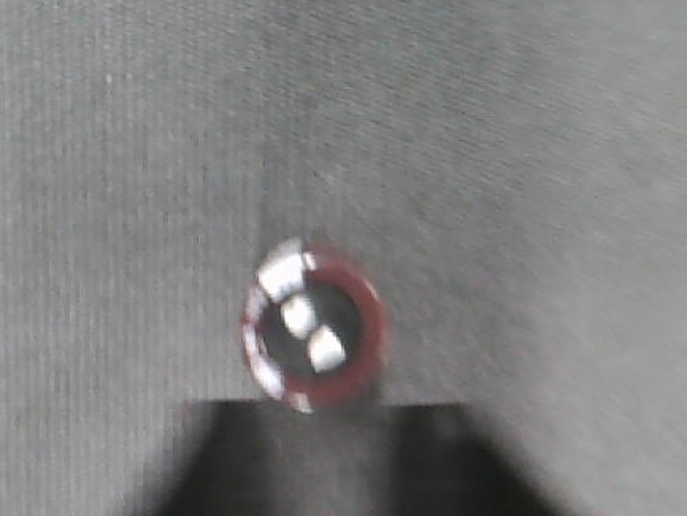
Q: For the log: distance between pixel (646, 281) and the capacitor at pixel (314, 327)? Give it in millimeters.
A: 85 mm.
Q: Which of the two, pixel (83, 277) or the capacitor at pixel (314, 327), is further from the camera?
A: Pixel (83, 277).
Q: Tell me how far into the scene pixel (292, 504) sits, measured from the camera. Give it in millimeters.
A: 172 mm.
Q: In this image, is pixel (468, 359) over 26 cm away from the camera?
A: No.
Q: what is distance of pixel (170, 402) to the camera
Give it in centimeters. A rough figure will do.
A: 18 cm.
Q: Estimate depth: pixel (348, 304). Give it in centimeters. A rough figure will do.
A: 15 cm.
